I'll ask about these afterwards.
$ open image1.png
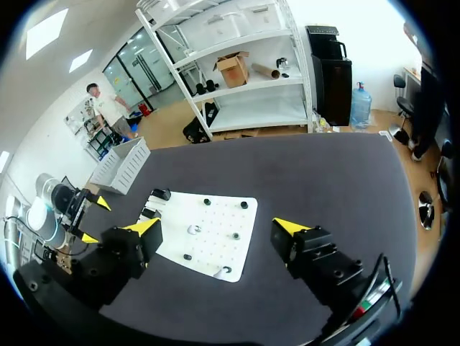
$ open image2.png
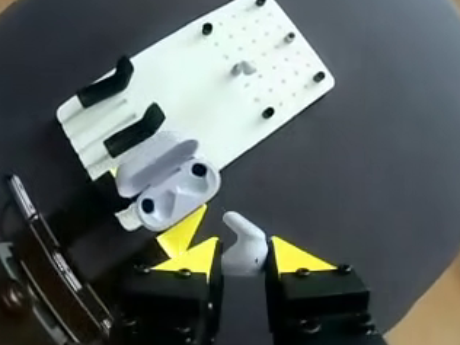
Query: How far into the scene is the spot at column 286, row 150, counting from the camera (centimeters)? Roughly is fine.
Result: 34 centimetres
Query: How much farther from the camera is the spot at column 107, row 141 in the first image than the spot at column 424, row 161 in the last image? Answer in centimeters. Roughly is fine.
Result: 278 centimetres
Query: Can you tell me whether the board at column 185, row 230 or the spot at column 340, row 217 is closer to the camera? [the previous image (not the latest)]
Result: The spot at column 340, row 217
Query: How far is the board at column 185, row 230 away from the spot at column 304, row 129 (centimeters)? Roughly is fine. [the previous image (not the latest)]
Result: 150 centimetres
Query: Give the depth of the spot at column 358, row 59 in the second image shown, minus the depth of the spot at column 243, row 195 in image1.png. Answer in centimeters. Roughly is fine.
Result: 6 centimetres
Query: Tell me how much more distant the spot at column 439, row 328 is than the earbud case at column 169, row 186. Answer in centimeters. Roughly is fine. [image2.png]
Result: 92 centimetres
